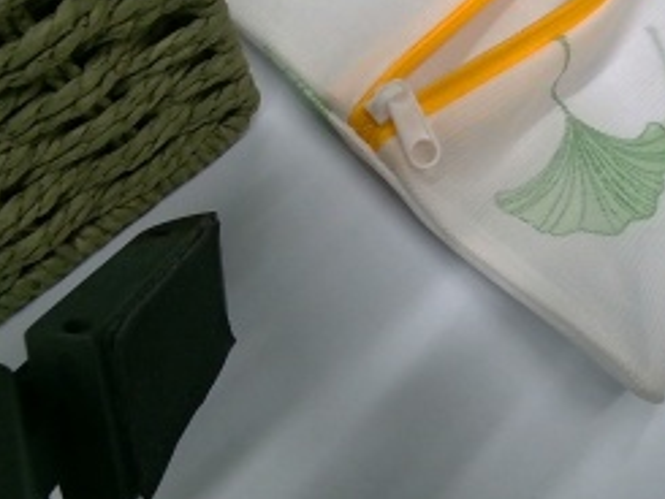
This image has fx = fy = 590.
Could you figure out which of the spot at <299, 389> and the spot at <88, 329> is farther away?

spot at <299, 389>

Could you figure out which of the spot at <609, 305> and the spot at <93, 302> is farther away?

spot at <609, 305>

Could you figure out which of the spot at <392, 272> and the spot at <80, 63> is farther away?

spot at <392, 272>

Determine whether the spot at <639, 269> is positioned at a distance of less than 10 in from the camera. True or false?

True.

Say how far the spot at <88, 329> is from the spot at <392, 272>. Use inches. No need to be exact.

3

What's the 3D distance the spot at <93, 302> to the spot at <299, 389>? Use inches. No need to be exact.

3

